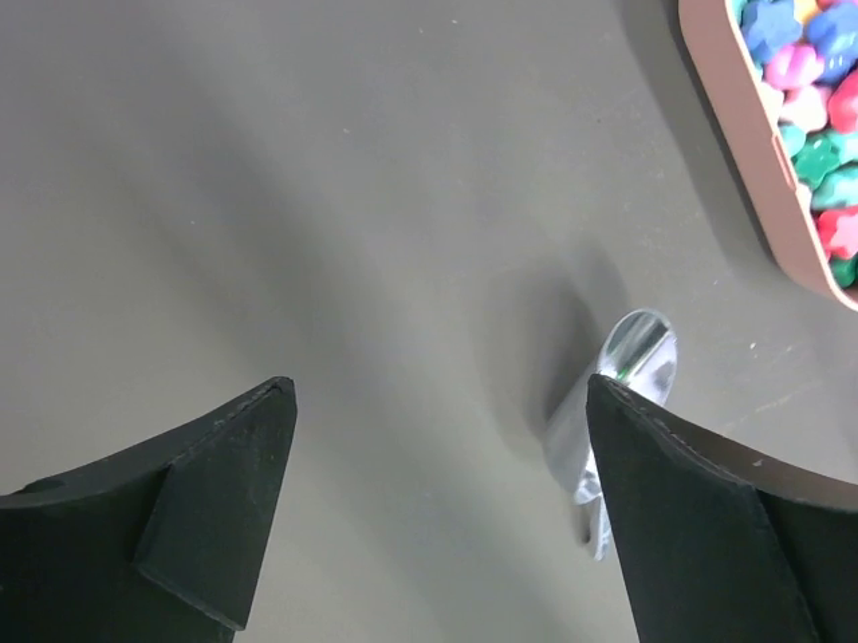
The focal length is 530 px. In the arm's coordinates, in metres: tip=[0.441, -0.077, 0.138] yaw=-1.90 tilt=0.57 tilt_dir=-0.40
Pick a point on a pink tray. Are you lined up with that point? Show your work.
Pink tray: pixel (711, 30)
Going straight down, the gripper lands at: (432, 291)
Offset right in the image ~ 0.109 m
Offset up in the image ~ 0.110 m
Image right, in the arm's axes = (cos(yaw), sin(yaw)) = (cos(-1.90), sin(-1.90)) = (-0.323, -0.946)
Image up, in the arm's axes = (-sin(yaw), cos(yaw)) = (0.946, -0.323)
Move = offset right * image right + offset up * image up = 0.109 * (-0.323, -0.946) + 0.110 * (0.946, -0.323) = (0.069, -0.139) m
Goal = tip + move = (0.441, -0.077) + (0.069, -0.139) = (0.510, -0.216) m
Length of the move = sqrt(0.069**2 + (-0.139)**2) = 0.155 m
Lined up (within 0.02 m)? 0.155 >= 0.02, so no
